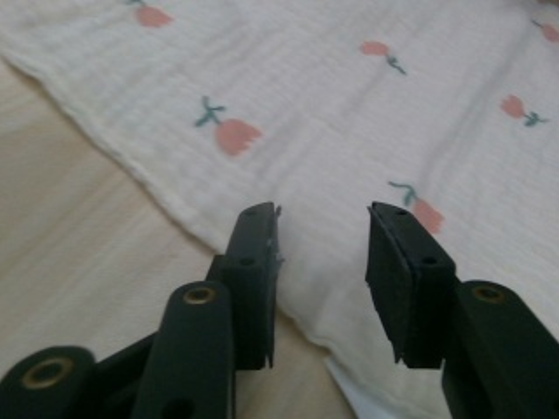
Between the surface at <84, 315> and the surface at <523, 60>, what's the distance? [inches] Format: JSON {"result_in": 10.5}
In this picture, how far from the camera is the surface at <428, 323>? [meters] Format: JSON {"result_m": 0.072}
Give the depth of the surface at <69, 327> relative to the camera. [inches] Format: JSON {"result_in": 4.2}
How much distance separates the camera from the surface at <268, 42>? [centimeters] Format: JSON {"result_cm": 18.0}
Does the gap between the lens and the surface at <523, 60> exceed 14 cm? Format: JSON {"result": true}
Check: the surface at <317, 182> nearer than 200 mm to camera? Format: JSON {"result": true}
